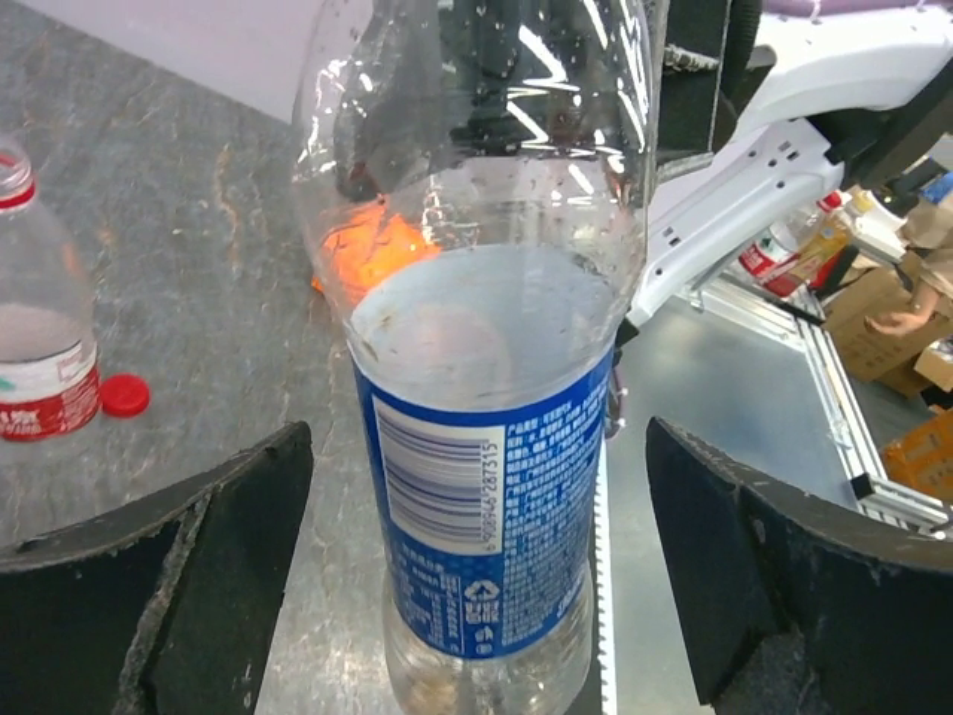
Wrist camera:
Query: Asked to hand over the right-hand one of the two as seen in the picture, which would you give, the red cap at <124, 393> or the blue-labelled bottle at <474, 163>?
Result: the blue-labelled bottle
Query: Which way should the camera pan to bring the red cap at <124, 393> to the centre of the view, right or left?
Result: left
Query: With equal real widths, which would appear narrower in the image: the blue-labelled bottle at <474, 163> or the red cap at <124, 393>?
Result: the red cap
